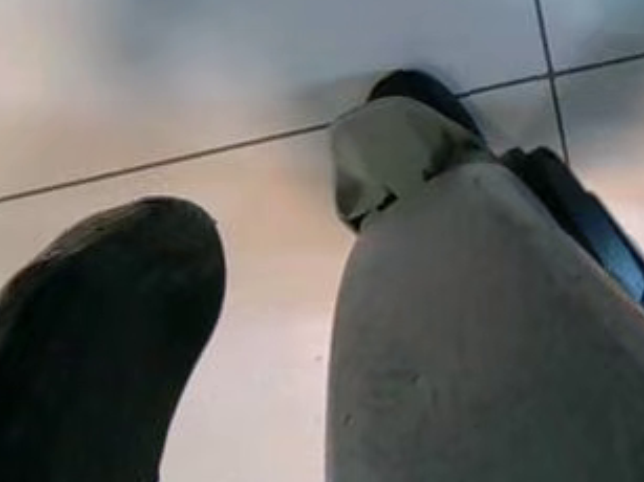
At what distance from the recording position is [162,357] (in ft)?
0.291

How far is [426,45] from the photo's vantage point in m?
0.578

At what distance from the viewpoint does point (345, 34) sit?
0.581m

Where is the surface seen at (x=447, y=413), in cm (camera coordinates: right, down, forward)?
(2.0, 2.8, 13.8)

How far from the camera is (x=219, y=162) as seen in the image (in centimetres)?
61.0

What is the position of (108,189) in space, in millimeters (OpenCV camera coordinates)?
(-148, -37, 621)

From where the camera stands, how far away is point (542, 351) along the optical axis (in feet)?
0.447

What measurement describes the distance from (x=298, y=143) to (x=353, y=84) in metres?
0.056

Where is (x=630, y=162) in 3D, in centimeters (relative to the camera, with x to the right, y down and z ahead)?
(21.5, -5.5, 57.9)

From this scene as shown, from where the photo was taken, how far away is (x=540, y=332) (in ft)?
0.464

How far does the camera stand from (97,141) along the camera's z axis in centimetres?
61.4

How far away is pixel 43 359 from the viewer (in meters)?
0.073

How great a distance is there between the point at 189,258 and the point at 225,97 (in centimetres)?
51.4

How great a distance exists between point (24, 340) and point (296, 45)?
0.532 m

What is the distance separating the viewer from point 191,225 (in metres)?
0.099
